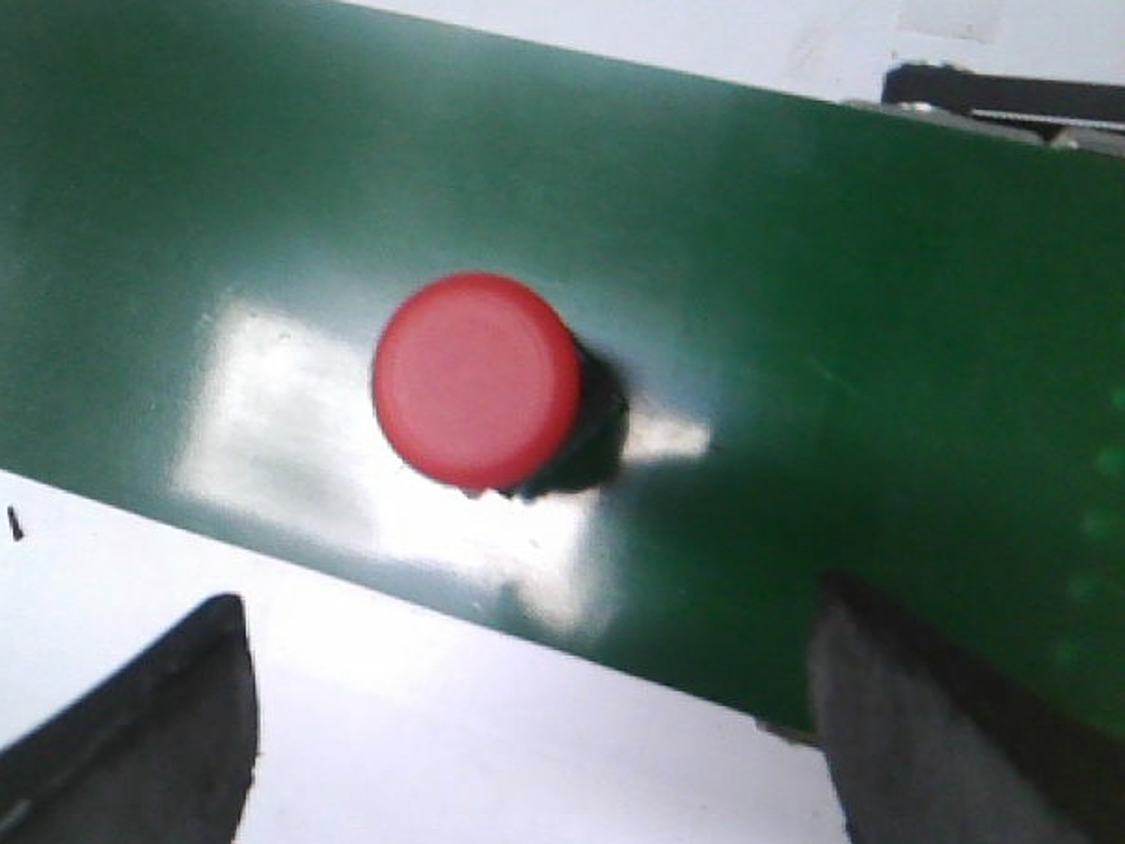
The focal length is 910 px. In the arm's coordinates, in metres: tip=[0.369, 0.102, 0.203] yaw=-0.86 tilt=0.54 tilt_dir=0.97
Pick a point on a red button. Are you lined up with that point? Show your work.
Red button: at (477, 360)
Spot straight below the gripper: (616, 606)
Offset right in the picture ≈ -0.012 m
Offset up in the picture ≈ 0.044 m
Picture right, in the arm's axes = (cos(yaw), sin(yaw)) = (cos(-0.86), sin(-0.86)) = (0.652, -0.758)
Picture up, in the arm's axes = (-sin(yaw), cos(yaw)) = (0.758, 0.652)
Move = offset right · picture right + offset up · picture up = -0.012 · (0.652, -0.758) + 0.044 · (0.758, 0.652) = (0.026, 0.038) m
Goal = tip + move = (0.369, 0.102) + (0.026, 0.038) = (0.395, 0.140) m
Distance to move = √(0.026² + 0.038²) = 0.046 m
Lined up (within 0.02 m)? 0.046 ≥ 0.02, so no
